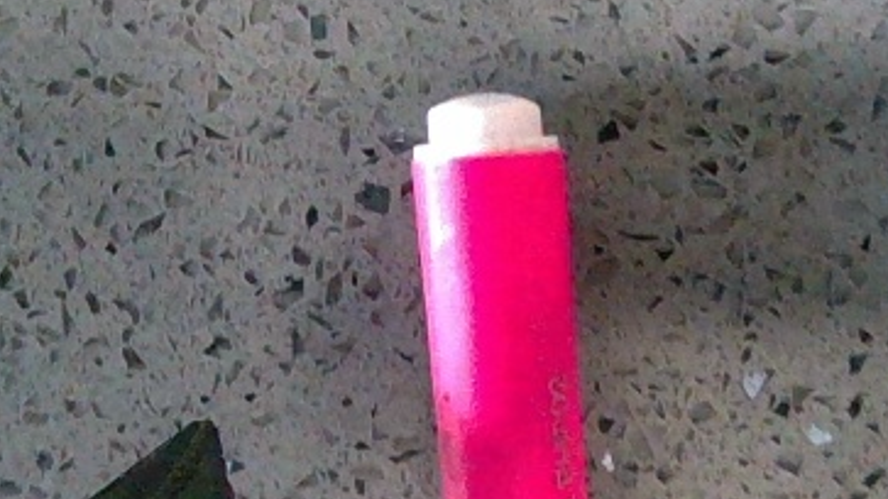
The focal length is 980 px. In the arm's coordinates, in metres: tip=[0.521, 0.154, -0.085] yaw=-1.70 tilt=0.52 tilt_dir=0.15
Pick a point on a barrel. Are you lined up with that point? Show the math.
Barrel: pixel (507, 492)
Going straight down, the gripper lands at: (605, 455)
Error right in the picture ~ -0.009 m
Error up in the picture ~ -0.003 m
Picture right, in the arm's axes = (cos(yaw), sin(yaw)) = (cos(-1.70), sin(-1.70)) = (-0.129, -0.992)
Picture up, in the arm's axes = (-sin(yaw), cos(yaw)) = (0.992, -0.129)
Move = error right * picture right + error up * picture up = -0.009 * (-0.129, -0.992) + (-0.003) * (0.992, -0.129) = (-0.002, 0.009) m
Target = tip + move = (0.521, 0.154) + (-0.002, 0.009) = (0.519, 0.163) m
Distance to move = sqrt((-0.002)**2 + 0.009**2) = 0.009 m
Lined up (within 0.02 m)? 0.009 < 0.02, so yes
